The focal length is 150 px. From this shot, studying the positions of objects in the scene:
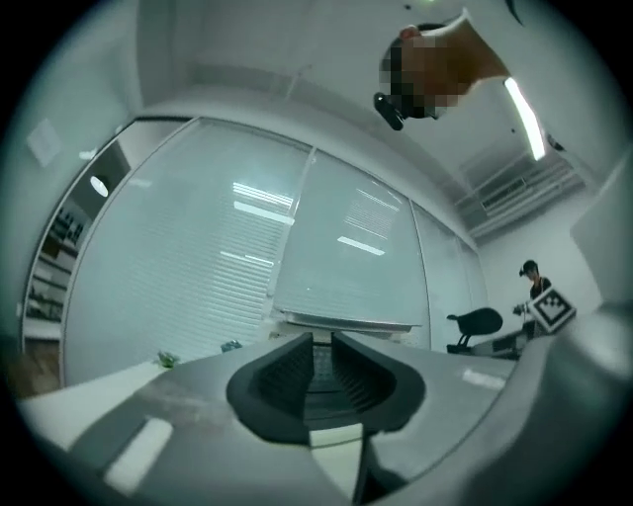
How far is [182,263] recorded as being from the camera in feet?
1.591

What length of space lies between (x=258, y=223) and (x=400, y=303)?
0.905m

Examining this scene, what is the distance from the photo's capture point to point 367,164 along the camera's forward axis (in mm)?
1258

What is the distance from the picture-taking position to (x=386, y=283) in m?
0.830

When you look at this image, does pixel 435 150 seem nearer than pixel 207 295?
No

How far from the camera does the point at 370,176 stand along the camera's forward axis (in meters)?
1.202

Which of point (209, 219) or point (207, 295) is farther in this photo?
point (209, 219)

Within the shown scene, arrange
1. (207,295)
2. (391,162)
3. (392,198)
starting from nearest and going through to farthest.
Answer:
(207,295) < (392,198) < (391,162)

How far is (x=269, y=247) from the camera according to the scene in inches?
25.83

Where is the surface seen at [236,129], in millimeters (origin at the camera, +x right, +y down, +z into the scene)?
(-637, -963, 863)

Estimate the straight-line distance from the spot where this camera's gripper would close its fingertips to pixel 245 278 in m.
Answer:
0.558

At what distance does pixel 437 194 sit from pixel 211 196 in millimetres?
2666

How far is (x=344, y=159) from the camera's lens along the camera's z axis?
3.688 ft

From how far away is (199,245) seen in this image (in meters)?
0.537

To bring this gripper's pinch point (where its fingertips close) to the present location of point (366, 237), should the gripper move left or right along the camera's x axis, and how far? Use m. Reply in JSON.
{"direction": "right", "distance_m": 0.282}

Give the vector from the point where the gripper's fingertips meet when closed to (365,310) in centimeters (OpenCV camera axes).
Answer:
(22.3, 23.1, 60.1)

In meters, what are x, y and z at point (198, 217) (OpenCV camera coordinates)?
(-0.564, -0.171, 0.572)

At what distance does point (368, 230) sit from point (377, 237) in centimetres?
7.7

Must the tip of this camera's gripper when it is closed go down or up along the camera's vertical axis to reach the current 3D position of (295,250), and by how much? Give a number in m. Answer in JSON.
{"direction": "up", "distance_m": 0.073}

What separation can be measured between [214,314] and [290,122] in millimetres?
1574

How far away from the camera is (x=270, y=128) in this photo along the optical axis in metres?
0.940

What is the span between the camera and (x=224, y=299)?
50.8 centimetres

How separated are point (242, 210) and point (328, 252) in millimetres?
483

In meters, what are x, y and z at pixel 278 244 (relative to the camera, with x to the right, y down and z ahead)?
(-0.191, -0.046, 0.676)

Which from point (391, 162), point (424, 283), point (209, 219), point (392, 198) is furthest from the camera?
point (391, 162)

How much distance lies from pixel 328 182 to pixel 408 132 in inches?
64.14

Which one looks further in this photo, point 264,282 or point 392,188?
point 392,188
